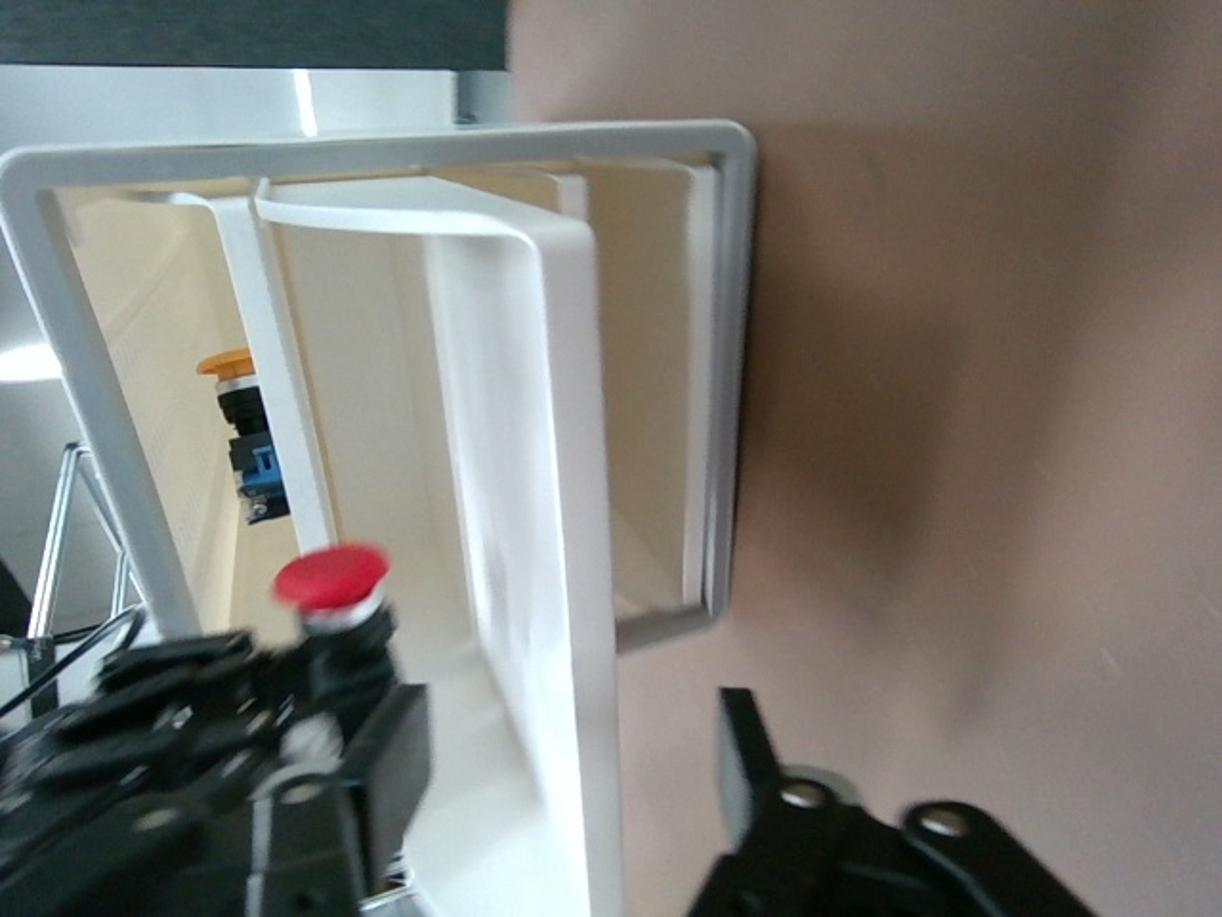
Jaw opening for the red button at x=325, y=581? 4.0 centimetres
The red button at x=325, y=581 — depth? 26.1 centimetres
